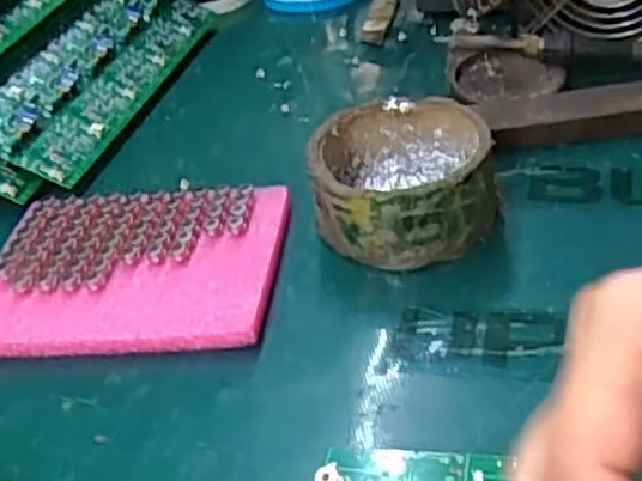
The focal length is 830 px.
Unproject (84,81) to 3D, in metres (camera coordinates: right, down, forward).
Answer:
(-0.148, -0.100, 0.539)

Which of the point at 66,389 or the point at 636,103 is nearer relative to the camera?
the point at 66,389

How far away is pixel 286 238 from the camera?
0.43 metres

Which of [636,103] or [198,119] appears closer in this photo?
[636,103]

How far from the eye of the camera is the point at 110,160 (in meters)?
0.51

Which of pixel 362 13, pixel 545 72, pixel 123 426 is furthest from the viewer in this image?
pixel 362 13

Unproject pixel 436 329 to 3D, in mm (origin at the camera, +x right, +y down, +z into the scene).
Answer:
(51, 39, 364)

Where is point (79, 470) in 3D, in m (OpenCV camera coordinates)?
(-0.094, 0.090, 0.332)

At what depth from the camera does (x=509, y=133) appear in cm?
45.1

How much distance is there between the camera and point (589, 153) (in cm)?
44.6

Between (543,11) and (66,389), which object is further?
(543,11)

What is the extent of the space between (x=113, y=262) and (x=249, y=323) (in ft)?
0.28

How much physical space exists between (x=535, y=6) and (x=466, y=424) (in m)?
0.32

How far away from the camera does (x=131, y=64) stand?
56.5cm

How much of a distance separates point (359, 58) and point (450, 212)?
0.22 m

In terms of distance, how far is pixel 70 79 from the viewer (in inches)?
21.10

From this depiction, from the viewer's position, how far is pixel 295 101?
53.6 cm

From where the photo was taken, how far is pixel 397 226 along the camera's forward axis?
380mm

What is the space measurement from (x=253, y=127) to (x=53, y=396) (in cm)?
22.3

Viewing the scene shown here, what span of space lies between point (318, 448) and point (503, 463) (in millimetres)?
72

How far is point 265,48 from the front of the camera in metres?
0.61

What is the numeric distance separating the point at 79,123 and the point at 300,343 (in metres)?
0.23

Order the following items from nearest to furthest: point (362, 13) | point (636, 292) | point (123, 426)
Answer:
point (636, 292), point (123, 426), point (362, 13)
